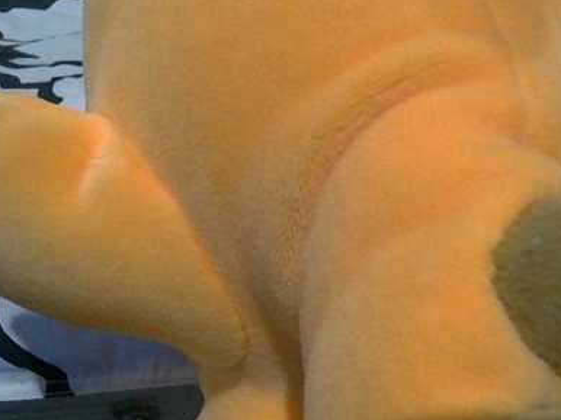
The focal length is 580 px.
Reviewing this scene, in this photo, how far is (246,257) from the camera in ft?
0.294

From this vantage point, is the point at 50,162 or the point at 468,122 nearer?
the point at 468,122

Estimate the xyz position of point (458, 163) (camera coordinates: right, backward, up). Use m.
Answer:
(0.020, -0.064, 0.005)

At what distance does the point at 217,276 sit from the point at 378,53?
0.043 meters

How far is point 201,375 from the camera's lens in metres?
0.106

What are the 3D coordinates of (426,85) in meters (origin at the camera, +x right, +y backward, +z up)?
(0.019, -0.077, 0.017)

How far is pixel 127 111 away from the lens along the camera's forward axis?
0.104 meters

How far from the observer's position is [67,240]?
0.095 metres

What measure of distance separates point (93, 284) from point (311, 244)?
0.131ft

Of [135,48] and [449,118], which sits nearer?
[449,118]

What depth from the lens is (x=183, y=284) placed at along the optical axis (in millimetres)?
94

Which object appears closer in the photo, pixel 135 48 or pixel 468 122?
pixel 468 122

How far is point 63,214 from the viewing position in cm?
9.6

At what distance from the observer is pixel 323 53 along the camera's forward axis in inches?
3.21

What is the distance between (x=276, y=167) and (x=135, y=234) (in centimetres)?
2.7

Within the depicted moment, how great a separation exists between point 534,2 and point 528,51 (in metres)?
0.011

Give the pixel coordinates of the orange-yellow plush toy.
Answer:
(349, 192)

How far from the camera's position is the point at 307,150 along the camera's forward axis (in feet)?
0.258
